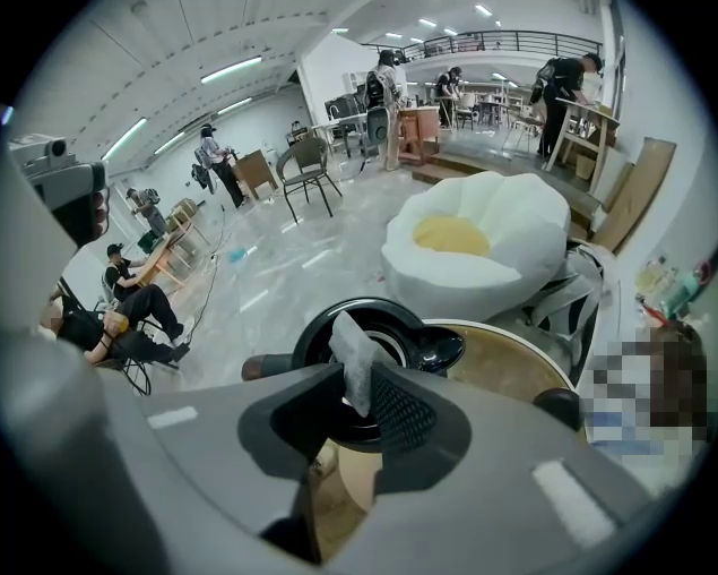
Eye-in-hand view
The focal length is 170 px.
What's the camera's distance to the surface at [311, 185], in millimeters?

2290 millimeters

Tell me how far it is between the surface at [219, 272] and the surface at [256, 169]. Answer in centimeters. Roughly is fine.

210 centimeters

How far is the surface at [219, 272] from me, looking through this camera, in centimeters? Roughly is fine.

143 centimeters

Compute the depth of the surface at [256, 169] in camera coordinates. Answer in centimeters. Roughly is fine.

230 centimeters

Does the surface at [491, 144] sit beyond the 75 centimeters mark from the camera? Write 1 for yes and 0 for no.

1

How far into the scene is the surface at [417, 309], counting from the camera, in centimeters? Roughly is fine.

69 centimeters

